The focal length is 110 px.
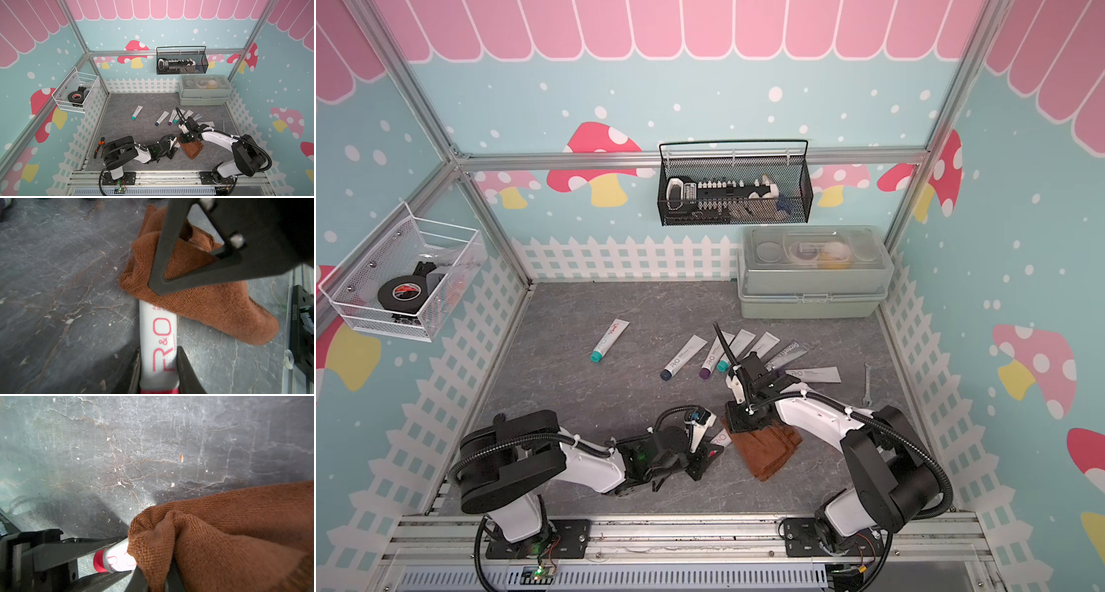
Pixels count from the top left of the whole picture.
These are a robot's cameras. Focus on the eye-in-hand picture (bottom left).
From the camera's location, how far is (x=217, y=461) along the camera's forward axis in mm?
92

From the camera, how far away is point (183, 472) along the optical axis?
0.103 meters

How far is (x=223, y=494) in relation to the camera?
91mm

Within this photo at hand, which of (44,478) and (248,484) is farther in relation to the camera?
(44,478)

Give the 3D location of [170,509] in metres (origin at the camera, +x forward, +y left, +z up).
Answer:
(0.096, -0.014, -0.014)

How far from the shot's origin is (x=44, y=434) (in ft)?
0.545

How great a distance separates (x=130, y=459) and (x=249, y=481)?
0.109 m

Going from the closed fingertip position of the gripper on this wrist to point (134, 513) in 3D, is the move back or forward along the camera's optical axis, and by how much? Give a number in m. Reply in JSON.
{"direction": "forward", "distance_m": 0.038}

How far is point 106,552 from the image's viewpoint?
0.124 metres

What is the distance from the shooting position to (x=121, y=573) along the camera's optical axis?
0.119 metres

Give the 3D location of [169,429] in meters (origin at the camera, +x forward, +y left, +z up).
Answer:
(0.100, -0.013, 0.053)

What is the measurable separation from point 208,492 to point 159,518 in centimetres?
4.9

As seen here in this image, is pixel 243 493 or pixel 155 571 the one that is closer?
pixel 155 571

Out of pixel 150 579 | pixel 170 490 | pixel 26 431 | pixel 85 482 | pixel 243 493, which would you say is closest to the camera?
pixel 150 579

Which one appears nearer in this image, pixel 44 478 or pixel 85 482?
pixel 85 482

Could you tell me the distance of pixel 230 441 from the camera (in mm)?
86

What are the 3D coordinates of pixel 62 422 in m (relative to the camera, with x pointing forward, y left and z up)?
(0.148, 0.125, 0.087)

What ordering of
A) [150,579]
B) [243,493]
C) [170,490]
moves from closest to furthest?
[150,579], [243,493], [170,490]

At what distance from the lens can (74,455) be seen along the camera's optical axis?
0.496ft

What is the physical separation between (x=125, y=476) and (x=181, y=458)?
65 millimetres

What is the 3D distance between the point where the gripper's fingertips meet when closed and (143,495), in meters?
0.057

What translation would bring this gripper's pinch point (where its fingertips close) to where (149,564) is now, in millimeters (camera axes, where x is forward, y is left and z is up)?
(-30, 4, 11)

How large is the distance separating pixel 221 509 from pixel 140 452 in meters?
0.090

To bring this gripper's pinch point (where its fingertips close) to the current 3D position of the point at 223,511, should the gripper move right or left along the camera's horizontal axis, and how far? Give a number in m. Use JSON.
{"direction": "right", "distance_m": 0.055}

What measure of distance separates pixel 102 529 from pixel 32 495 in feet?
0.588

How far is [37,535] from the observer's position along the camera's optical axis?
0.122 metres

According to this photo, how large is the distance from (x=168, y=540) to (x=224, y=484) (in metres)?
0.065
